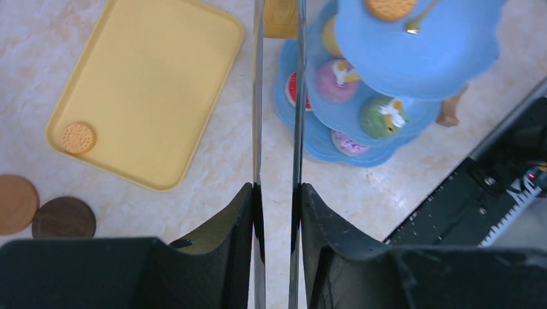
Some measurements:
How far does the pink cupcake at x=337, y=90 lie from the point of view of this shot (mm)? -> 348 millimetres
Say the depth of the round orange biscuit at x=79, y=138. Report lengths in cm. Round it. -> 42 centimetres
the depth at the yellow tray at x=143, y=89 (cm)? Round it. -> 44 centimetres
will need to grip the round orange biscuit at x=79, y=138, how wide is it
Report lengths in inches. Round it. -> 2 inches
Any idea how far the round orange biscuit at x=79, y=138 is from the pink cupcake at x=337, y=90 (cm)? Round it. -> 39 centimetres
